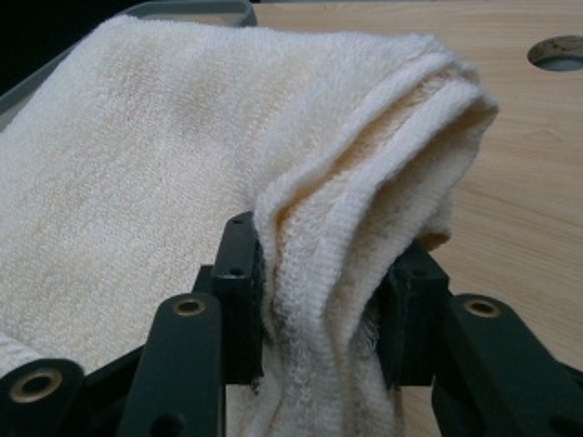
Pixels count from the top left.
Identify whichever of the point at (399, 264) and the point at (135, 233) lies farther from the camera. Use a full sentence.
Between the point at (399, 264) and the point at (135, 233), the more distant from the lens is the point at (135, 233).
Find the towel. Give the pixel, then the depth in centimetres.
(192, 155), 10.3 cm
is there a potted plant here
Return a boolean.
false
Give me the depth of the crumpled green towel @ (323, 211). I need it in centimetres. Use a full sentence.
I can't answer that: there isn't a crumpled green towel in the photo.
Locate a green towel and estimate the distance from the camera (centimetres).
The camera can't see the green towel from here.
